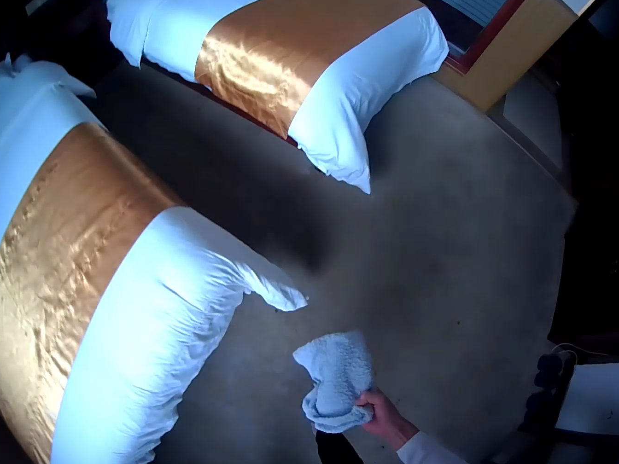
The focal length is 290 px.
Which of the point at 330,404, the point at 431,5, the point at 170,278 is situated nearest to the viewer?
the point at 330,404

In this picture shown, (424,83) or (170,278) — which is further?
(424,83)

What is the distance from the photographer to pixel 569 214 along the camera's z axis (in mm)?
1522

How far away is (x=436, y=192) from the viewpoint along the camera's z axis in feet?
4.274

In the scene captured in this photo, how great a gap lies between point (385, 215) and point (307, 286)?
18.08 inches

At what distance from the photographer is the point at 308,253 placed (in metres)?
1.113

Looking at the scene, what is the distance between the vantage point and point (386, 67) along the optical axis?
0.936 metres

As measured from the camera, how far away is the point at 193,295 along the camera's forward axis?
1.802 ft

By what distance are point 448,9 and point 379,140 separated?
1517mm

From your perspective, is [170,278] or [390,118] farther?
[390,118]

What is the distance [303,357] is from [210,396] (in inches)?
27.22

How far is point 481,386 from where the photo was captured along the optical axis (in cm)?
105.1

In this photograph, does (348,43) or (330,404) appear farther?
(348,43)

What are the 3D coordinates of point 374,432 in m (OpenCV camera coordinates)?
(0.101, 0.360, 0.404)

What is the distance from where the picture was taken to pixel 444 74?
1.493 m

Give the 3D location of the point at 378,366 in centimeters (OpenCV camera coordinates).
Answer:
(26.1, 54.2, 102.5)

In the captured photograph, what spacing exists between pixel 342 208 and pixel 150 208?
31.41 inches

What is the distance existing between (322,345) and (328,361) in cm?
3.5

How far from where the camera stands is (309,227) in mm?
1140

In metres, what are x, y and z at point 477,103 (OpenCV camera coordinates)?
(1.118, -0.881, 1.537)

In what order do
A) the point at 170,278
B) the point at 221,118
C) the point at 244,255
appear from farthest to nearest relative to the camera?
the point at 221,118, the point at 244,255, the point at 170,278

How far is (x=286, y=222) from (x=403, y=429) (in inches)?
34.93

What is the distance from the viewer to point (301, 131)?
2.889 ft
